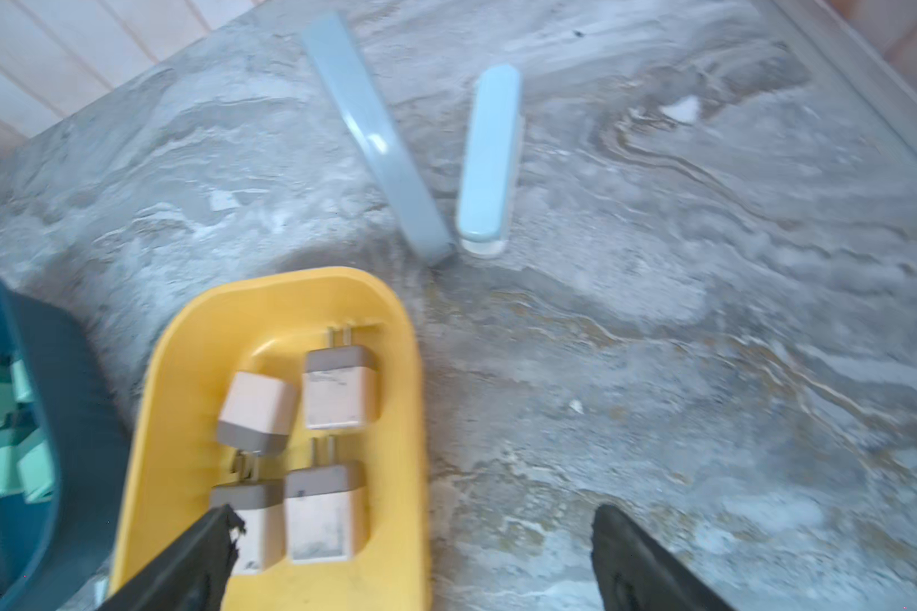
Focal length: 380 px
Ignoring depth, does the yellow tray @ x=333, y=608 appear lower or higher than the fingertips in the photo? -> The yellow tray @ x=333, y=608 is lower in the photo.
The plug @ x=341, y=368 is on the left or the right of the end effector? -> Left for the plug @ x=341, y=368.
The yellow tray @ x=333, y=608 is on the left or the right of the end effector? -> Left for the yellow tray @ x=333, y=608.
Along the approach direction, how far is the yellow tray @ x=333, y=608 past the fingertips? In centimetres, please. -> 6.4 centimetres or so.
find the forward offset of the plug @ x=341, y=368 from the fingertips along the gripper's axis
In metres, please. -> Approx. 0.130 metres.
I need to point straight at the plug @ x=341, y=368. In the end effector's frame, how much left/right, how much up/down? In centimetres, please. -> The sideways and vertical offset from the gripper's axis to the plug @ x=341, y=368 is 5.0 centimetres to the left and 4.1 centimetres down.
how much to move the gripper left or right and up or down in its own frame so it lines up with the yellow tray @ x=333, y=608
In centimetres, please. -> The gripper should go 5.2 centimetres to the left and 15.4 centimetres down.
